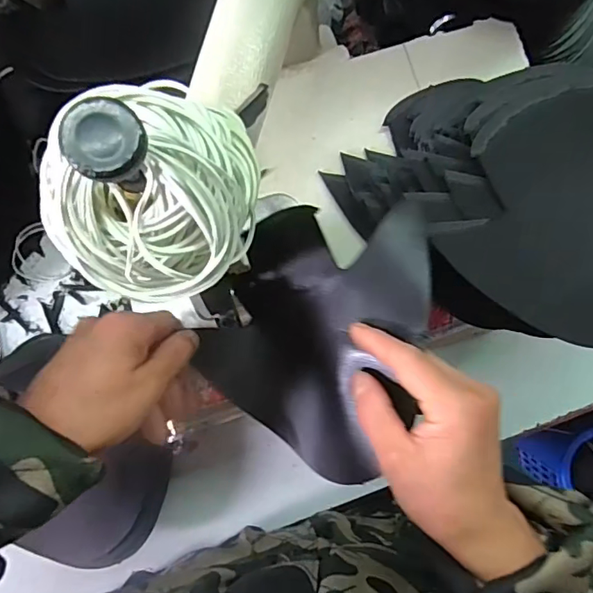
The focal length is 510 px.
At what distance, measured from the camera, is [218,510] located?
0.49 meters

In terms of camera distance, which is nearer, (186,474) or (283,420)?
(283,420)

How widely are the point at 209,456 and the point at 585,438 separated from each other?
78.3 centimetres

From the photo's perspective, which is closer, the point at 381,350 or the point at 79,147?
the point at 79,147

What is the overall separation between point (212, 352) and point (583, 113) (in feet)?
0.98

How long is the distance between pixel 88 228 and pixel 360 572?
0.876 ft

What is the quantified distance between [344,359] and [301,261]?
0.07 meters

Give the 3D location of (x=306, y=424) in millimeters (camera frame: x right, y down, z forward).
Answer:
(7, 88, 340)

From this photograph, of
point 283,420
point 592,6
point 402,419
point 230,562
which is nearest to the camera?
point 402,419

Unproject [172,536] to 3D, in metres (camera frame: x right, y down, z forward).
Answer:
(-0.120, 0.235, 0.486)

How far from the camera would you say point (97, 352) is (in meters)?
0.29

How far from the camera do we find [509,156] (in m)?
0.33

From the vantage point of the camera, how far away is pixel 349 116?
1.260 feet

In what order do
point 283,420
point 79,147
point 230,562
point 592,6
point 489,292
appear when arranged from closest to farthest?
point 79,147, point 489,292, point 283,420, point 230,562, point 592,6

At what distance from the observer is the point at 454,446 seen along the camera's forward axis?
242 mm

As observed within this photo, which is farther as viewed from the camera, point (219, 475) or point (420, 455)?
point (219, 475)

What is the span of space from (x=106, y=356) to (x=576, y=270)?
0.30m

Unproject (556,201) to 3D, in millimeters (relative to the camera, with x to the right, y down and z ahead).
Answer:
(171, -62, 324)

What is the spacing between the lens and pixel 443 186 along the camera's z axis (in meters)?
0.33

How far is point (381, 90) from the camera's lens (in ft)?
1.27

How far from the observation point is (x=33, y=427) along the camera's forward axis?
9.83 inches

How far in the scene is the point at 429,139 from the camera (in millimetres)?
355

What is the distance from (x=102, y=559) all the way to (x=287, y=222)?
33.5cm
